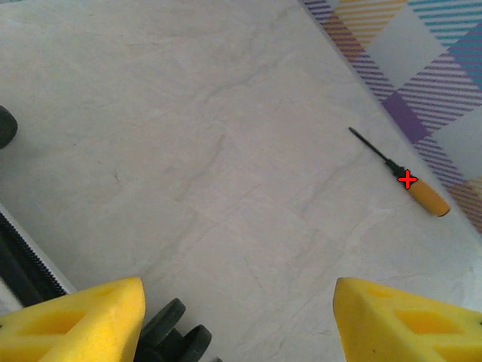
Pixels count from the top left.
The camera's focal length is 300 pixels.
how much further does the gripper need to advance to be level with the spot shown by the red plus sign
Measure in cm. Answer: 27.5
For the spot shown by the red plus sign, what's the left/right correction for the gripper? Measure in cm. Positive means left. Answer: -22.1
